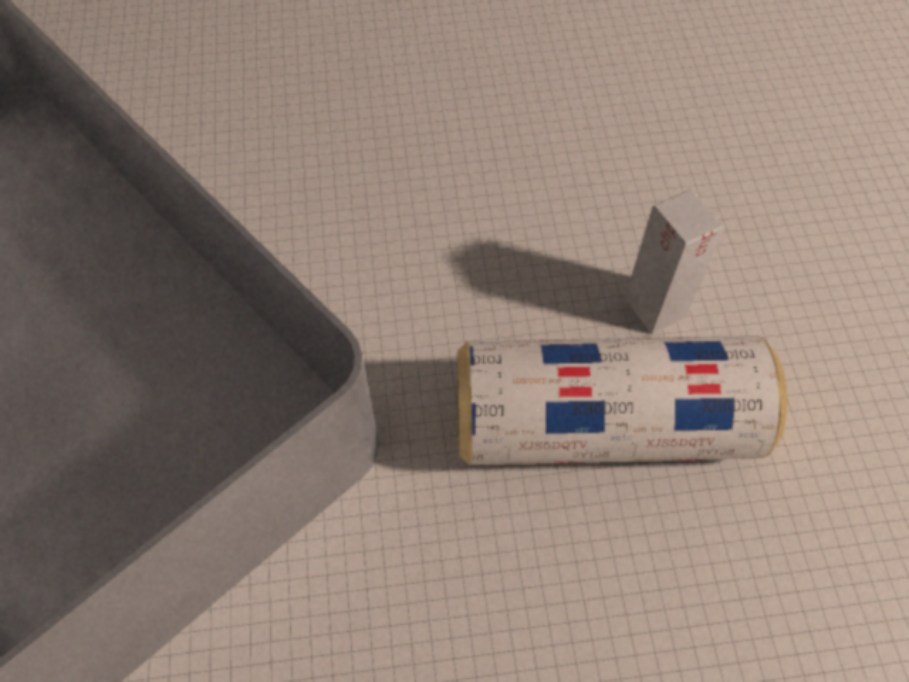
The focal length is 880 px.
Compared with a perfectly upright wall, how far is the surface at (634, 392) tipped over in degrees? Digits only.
69
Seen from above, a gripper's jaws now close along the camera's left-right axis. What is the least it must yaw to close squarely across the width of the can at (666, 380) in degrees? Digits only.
89
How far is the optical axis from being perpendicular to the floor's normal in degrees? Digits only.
60
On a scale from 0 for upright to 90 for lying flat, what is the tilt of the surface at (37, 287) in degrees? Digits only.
90
